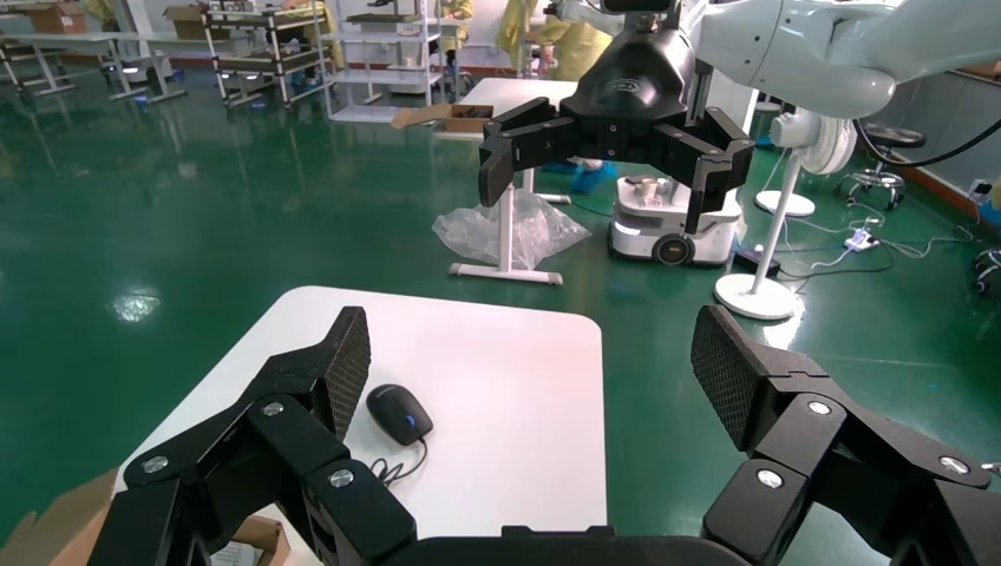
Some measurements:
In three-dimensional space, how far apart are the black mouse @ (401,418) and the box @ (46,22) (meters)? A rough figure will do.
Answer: 5.9 m
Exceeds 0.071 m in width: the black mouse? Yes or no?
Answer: no
